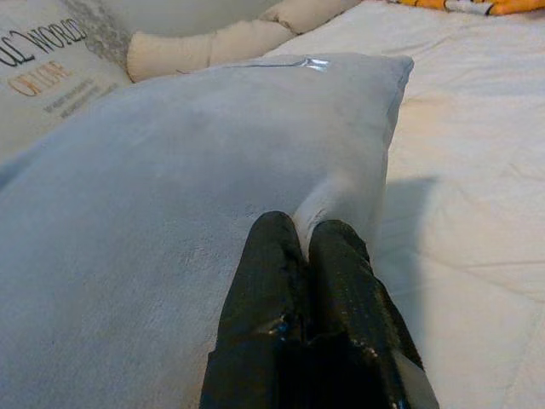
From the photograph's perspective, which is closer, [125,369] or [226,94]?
[125,369]

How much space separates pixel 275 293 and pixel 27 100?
0.692m

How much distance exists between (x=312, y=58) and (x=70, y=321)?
21.5 centimetres

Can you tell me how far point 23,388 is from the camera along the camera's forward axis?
8.7 centimetres

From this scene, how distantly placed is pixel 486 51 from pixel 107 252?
0.577 metres

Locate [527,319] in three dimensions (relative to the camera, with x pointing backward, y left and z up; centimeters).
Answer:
(-21.2, -15.7, -7.3)

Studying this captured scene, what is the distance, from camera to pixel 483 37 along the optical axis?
20.95 inches

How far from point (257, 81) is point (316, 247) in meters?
0.148

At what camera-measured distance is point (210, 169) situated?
13.7cm

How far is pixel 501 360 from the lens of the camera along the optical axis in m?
0.203

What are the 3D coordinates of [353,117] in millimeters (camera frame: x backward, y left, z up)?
(-183, -43, 45)

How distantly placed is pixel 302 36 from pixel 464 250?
911 mm

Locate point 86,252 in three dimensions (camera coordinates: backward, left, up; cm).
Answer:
(-11.5, 6.3, -1.7)

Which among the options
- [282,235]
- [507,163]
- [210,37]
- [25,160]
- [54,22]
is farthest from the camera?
[210,37]

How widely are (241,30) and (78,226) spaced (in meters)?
1.064

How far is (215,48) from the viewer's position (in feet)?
3.397

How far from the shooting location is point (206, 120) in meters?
0.169

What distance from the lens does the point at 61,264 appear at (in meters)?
0.113

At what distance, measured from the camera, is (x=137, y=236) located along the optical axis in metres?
0.116

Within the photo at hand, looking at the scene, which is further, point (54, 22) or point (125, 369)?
point (54, 22)

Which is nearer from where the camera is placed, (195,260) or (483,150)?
(195,260)

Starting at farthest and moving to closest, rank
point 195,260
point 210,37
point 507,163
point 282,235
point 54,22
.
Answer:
point 210,37
point 54,22
point 507,163
point 195,260
point 282,235

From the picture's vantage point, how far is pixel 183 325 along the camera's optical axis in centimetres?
9.1
